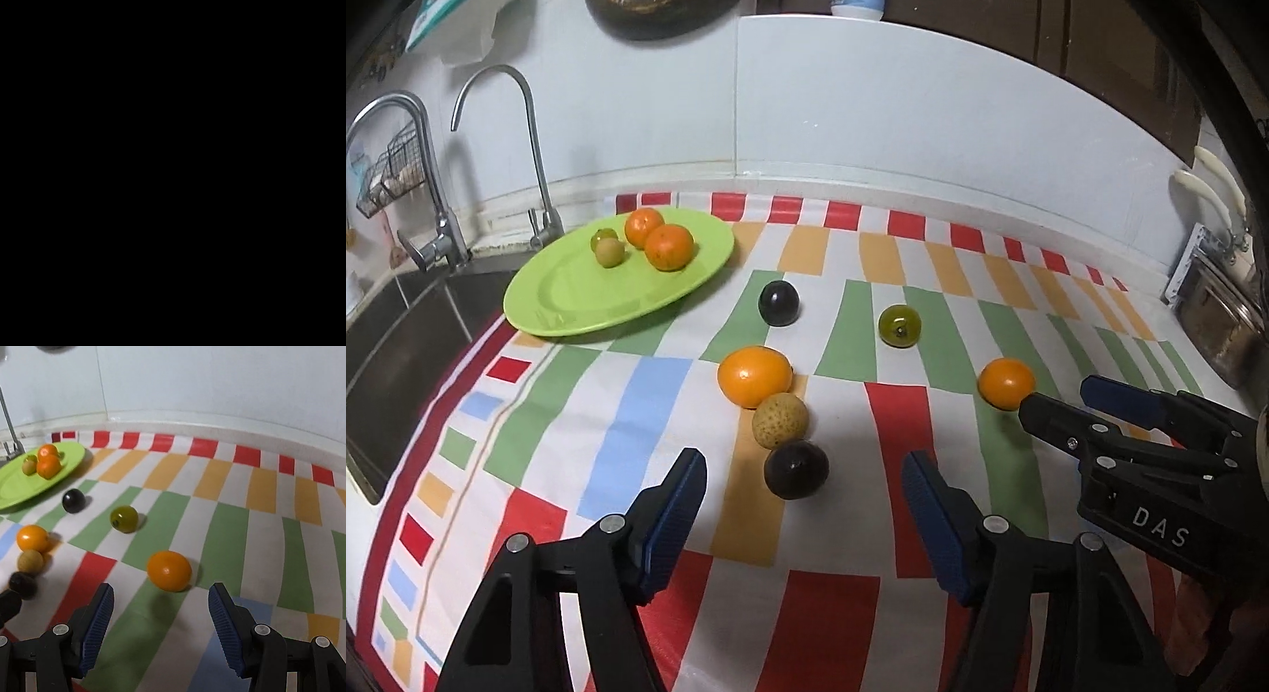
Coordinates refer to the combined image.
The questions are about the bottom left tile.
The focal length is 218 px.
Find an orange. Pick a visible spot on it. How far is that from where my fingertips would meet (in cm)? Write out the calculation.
Where the fingertips would meet: at (163, 589), depth ≈ 12.9 cm
Orange: at (169, 571), depth ≈ 15.6 cm
Forward = object depth − fingertip depth = 15.6 − 12.9 = 2.7 cm
Right of the fingertips ≈ 0.5 cm
Down from the fingertips ≈ -0.6 cm
Total distance = √(forward² + right² + down²) = √(2.7² + 0.5² + (-0.6)²) = 2.8 cm
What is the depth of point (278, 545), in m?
0.193
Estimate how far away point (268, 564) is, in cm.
17.9
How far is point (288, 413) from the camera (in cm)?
26.8
